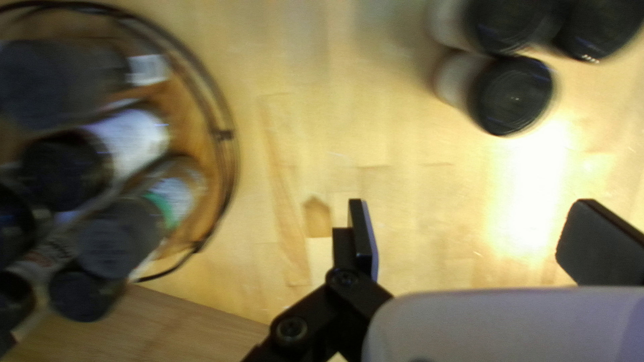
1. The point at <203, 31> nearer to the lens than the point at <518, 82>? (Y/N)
N
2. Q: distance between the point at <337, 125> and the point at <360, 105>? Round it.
Looks like 1 inch.
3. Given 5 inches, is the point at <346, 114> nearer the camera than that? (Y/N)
N
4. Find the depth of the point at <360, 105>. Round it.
Maybe 12 inches.
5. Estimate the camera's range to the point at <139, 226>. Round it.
8 inches.
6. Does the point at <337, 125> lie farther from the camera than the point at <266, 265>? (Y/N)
N
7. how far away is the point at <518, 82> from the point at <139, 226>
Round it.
9 inches
